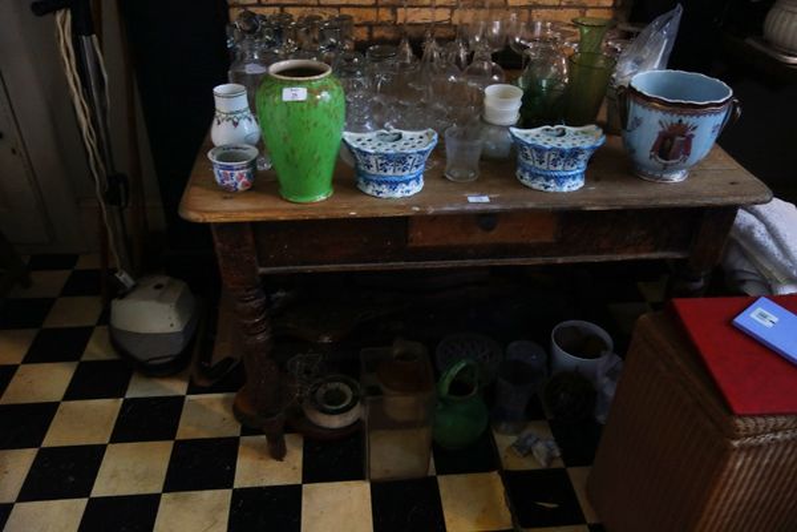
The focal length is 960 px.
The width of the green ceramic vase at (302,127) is 0.2 meters.
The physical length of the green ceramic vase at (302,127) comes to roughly 0.3 meters.
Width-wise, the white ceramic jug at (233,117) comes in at 0.1 meters.
